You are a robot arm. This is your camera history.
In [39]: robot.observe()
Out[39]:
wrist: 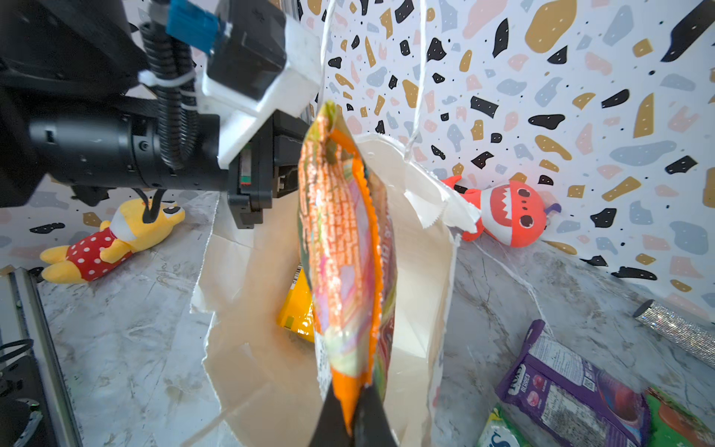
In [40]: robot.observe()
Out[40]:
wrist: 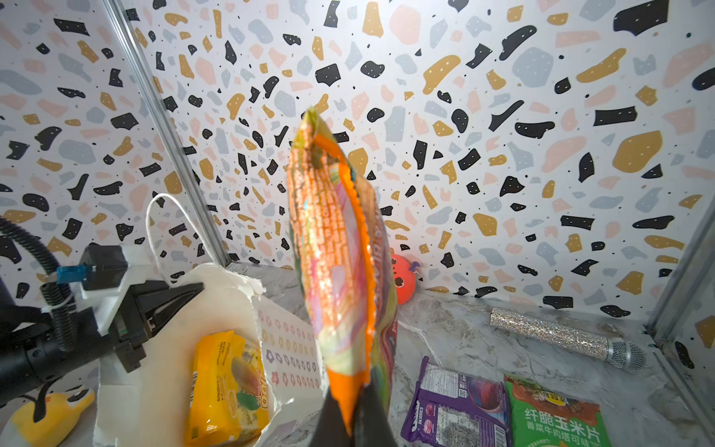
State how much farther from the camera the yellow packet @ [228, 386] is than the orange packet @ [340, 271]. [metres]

0.302 metres

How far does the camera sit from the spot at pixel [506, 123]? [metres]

0.470 metres

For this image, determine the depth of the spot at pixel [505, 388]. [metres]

0.430 metres

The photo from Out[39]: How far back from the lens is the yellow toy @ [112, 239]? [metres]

0.450 metres

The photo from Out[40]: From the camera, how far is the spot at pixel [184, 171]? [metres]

0.799 metres

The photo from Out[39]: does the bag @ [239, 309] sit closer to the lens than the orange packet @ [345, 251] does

no

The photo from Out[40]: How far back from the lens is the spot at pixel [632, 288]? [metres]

0.513 metres

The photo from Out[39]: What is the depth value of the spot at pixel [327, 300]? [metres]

0.066 metres

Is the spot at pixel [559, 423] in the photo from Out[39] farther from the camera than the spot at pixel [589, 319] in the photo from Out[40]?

no

